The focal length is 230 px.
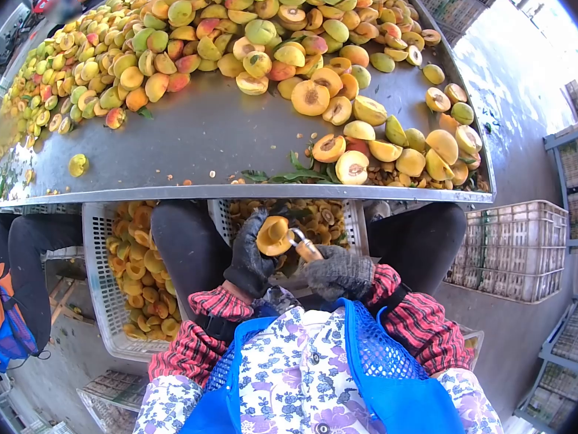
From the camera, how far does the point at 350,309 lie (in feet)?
0.820

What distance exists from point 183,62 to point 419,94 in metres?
0.553

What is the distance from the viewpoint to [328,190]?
35.5cm

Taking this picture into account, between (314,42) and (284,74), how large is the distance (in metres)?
0.107

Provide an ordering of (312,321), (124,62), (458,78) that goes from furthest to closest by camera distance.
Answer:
1. (458,78)
2. (124,62)
3. (312,321)

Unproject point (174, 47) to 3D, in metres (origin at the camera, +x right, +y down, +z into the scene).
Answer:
(-0.254, -0.379, 0.357)

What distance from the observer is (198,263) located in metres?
0.361

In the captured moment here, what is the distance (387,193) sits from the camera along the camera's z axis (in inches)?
13.91

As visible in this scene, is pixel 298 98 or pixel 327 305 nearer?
pixel 327 305

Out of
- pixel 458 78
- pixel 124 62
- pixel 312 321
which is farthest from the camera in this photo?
pixel 458 78

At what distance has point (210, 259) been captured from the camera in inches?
15.89

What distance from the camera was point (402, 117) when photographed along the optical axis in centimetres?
43.4

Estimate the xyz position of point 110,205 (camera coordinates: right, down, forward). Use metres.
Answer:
(-0.633, -0.038, 0.630)

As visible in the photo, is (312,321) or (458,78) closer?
(312,321)

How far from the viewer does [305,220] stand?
617 millimetres

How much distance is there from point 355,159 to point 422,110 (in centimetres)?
27.4

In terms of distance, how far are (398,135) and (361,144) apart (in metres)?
0.079

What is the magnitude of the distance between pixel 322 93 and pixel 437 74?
0.365m

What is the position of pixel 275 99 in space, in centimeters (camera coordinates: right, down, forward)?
(-2.7, -24.6, 43.2)

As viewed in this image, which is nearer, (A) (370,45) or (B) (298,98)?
(B) (298,98)

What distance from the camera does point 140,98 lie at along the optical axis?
1.287 ft

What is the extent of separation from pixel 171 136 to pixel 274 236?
0.966 feet

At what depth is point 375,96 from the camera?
1.418 feet
